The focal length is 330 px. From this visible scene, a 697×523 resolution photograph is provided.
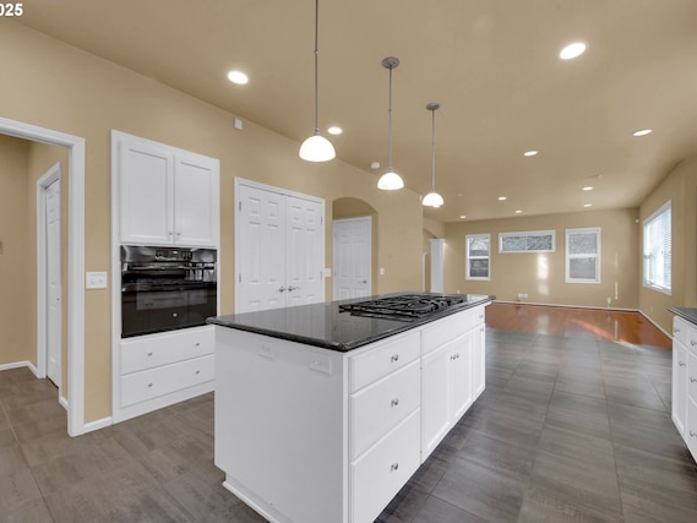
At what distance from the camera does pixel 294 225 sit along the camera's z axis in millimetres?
4028

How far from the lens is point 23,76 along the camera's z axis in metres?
2.22

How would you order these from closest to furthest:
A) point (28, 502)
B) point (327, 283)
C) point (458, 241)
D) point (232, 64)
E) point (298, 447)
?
point (298, 447)
point (28, 502)
point (232, 64)
point (327, 283)
point (458, 241)

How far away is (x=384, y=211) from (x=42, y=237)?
4.45m

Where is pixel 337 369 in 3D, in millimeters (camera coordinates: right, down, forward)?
(-41, 433, 1309)

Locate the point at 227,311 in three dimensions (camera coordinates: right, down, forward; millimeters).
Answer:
(-1220, 508, 3339)

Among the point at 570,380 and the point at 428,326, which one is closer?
the point at 428,326

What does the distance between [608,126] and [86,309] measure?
208 inches

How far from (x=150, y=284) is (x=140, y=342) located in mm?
468

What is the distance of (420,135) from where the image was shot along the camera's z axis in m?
3.91

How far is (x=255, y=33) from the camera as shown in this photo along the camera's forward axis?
2.23m

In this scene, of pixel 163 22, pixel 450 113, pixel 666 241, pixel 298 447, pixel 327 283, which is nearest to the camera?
pixel 298 447

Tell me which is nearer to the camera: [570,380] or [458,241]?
[570,380]

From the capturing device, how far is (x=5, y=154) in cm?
379

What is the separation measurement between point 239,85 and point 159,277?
70.8 inches

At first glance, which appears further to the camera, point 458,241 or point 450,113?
point 458,241

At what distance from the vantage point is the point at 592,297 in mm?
8904

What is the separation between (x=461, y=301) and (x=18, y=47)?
3.52m

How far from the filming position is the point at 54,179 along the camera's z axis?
309 cm

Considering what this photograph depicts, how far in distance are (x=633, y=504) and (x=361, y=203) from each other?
453 centimetres

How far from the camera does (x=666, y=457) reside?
2010 mm

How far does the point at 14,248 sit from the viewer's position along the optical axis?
3.88 metres

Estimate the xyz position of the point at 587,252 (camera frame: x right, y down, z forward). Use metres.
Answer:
(6.80, -0.24, 9.02)
